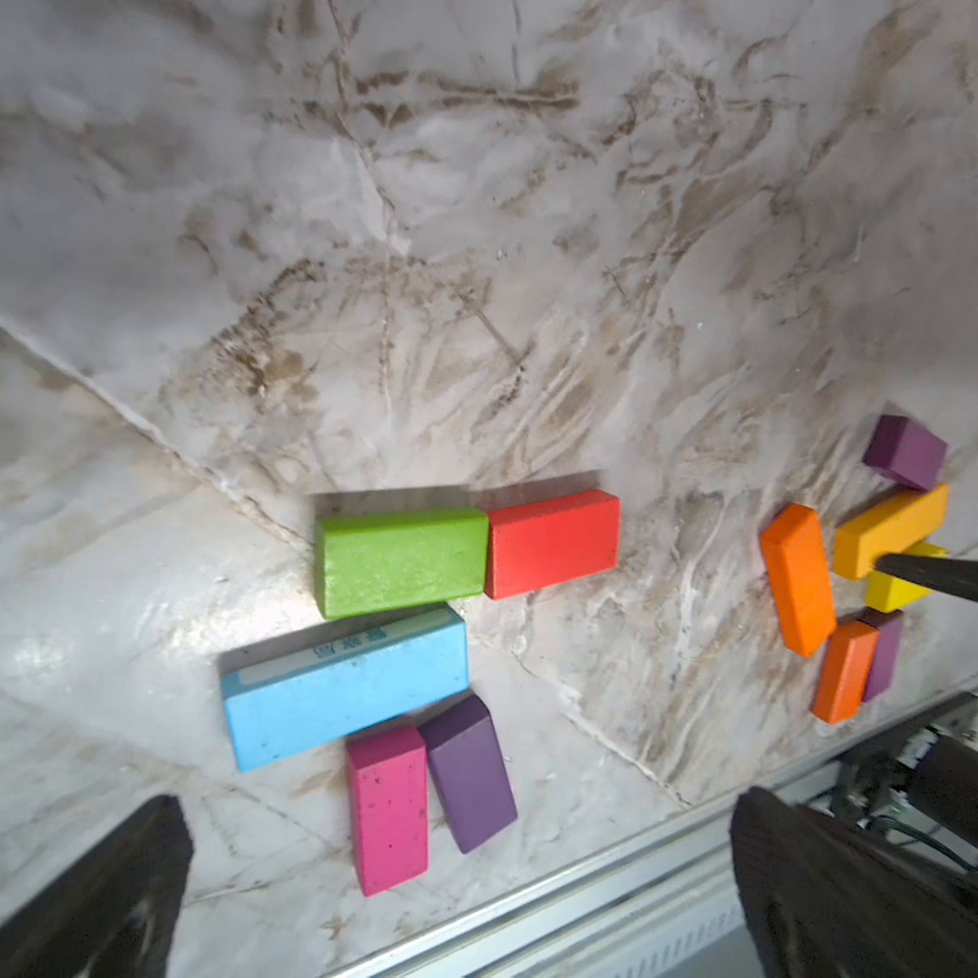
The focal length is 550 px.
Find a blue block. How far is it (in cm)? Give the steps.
Location: (298, 701)
Endpoints: (229, 725), (465, 641)
Size in pixels = sqrt((465 - 229)^2 + (725 - 641)^2) = 251 px
True size ≈ 8.4 cm
Distance from the camera = focal length * true size / size in pixels = 550 * 8.4 / 251 = 18.4 cm
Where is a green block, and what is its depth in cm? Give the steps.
Location: (396, 558)
Endpoints: (316, 569), (485, 557)
Size in pixels = sqrt((485 - 316)^2 + (569 - 557)^2) = 169 px
True size ≈ 6.1 cm
Distance from the camera = focal length * true size / size in pixels = 550 * 6.1 / 169 = 19.9 cm
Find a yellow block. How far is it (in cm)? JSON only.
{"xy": [901, 521], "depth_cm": 33.2}
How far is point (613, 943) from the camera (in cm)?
33.5
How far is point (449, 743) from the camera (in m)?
0.217
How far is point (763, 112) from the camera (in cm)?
22.4
